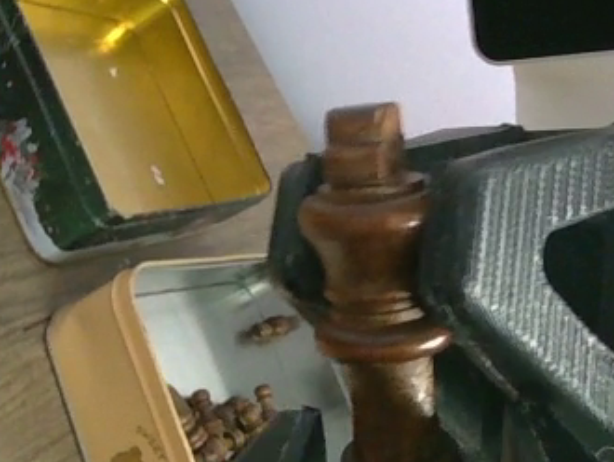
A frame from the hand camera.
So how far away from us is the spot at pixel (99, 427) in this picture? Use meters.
About 0.365 meters.
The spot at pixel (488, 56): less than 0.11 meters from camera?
No
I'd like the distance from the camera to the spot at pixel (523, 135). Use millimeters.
About 131 millimeters.
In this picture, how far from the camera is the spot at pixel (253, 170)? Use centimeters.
I'd say 52.7 centimeters.
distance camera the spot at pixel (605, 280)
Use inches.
4.7 inches or so.
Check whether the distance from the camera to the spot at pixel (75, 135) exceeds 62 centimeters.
No
